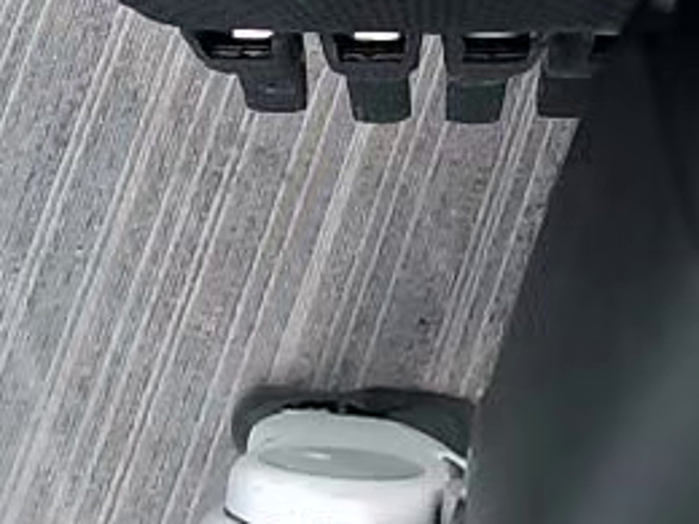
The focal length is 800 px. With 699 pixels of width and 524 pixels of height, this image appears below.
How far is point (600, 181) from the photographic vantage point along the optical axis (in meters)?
0.064

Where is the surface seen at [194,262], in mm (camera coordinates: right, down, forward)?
(-115, 0, 616)

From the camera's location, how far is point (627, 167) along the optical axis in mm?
60

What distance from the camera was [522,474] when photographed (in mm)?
78

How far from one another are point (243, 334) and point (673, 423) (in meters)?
0.564

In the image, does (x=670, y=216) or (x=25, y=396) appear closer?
(x=670, y=216)

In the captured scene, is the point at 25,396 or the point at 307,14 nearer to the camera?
the point at 307,14

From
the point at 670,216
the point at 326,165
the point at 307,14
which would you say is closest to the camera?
the point at 670,216

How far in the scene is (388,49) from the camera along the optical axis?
12.1 centimetres

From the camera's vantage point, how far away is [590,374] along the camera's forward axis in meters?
0.065

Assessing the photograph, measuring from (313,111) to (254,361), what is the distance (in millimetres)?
195

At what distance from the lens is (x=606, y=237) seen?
0.063 m

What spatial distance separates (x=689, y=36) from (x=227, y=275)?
1.876 feet

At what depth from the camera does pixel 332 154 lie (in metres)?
0.614

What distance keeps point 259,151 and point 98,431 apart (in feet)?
0.788

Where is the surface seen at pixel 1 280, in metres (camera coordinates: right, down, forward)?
(-0.257, 0.013, 0.620)

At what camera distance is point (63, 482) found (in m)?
0.615

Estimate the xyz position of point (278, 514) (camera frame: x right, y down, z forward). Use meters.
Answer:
(-0.023, 0.084, 0.271)

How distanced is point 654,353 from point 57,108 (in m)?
0.623

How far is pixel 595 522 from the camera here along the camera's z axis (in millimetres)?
68

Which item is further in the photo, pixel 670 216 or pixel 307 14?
pixel 307 14

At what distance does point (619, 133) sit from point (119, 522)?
2.025 ft

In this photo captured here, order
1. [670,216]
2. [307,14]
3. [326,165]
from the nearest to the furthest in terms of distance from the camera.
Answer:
[670,216], [307,14], [326,165]
